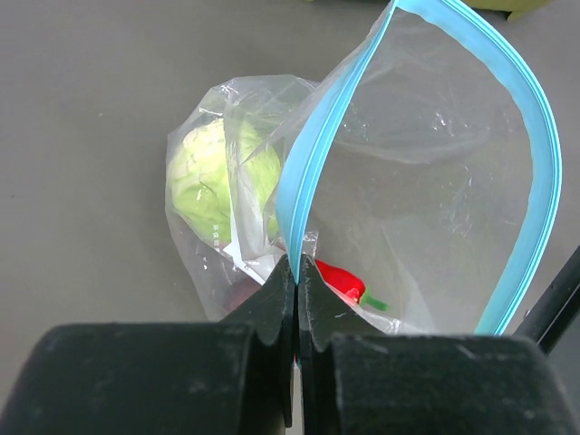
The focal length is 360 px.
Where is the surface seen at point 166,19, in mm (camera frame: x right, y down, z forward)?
(-127, -196, 346)

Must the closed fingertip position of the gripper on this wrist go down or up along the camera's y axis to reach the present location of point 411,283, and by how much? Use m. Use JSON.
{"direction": "down", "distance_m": 0.045}

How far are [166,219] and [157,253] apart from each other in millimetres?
31

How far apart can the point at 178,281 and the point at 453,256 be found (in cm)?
27.0

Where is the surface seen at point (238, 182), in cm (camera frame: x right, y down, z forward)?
(-3.8, -2.4, 24.2)

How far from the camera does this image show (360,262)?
34.2 centimetres

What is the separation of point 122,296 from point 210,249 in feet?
0.276

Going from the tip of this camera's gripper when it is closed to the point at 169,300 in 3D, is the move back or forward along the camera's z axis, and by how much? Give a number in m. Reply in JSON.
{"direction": "forward", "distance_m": 0.159}

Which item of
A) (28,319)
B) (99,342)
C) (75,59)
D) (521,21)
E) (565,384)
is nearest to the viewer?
(99,342)

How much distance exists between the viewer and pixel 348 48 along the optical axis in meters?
0.376

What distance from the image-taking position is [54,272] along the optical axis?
29.6 cm

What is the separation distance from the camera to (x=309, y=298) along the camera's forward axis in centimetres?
9.8

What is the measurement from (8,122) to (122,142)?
0.096m

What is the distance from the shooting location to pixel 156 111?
331mm

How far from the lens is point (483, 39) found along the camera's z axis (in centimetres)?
15.0

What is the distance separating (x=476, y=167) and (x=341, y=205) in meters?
0.158

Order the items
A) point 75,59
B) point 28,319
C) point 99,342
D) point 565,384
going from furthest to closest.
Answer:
1. point 565,384
2. point 75,59
3. point 28,319
4. point 99,342

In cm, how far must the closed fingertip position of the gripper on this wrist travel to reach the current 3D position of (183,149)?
15.3

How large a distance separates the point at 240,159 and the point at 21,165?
206 millimetres

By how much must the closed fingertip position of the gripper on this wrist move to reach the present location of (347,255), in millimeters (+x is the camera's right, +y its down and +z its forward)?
(50, 16, 192)

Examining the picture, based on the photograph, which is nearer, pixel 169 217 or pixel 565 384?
pixel 169 217

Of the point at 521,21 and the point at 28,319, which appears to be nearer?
the point at 28,319

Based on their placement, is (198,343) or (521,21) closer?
(198,343)

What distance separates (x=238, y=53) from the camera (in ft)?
1.159

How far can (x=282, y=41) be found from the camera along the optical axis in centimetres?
36.4

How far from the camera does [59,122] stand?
31.4 centimetres

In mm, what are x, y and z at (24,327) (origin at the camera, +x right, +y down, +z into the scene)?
(-220, 90, 286)
